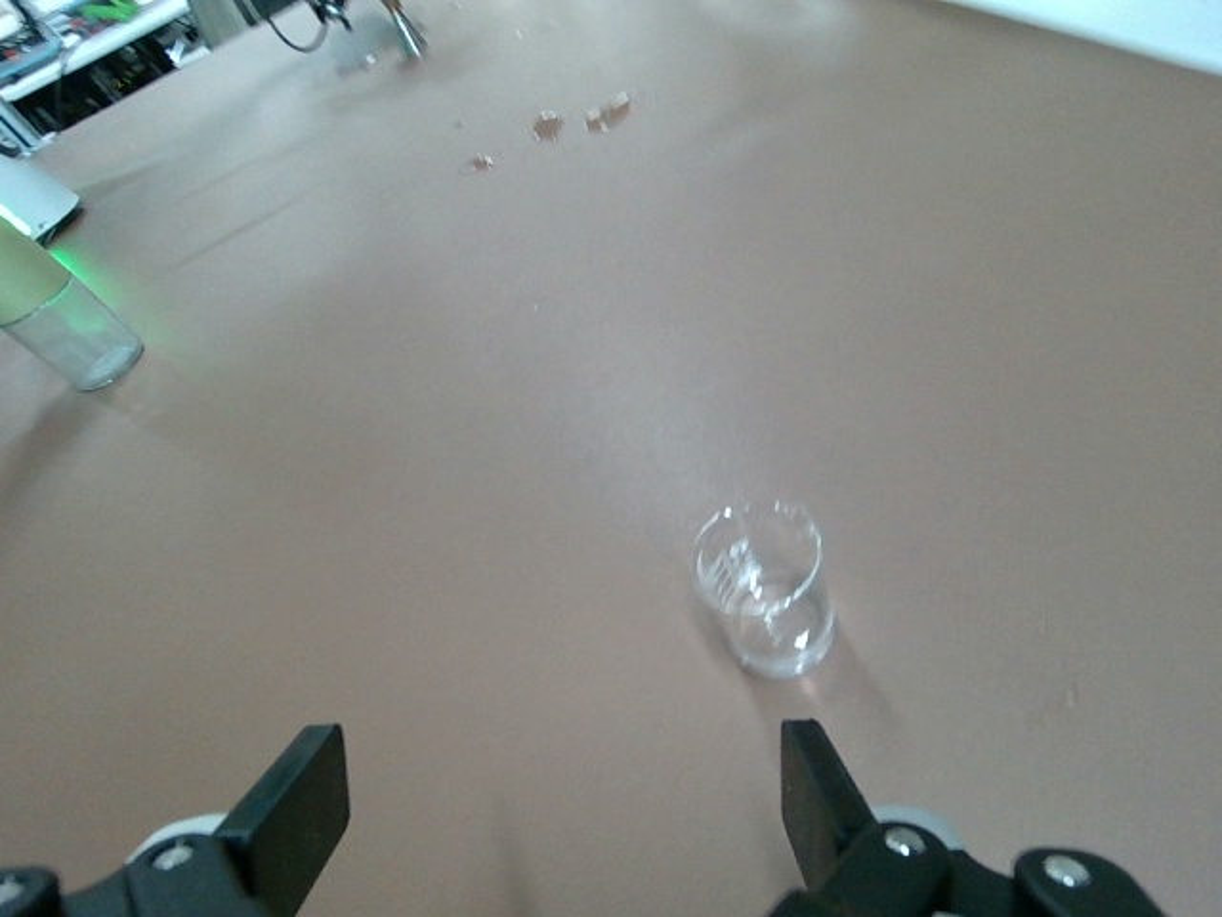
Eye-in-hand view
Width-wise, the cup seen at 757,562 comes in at 5 cm.
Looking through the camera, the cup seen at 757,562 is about 33 cm away.
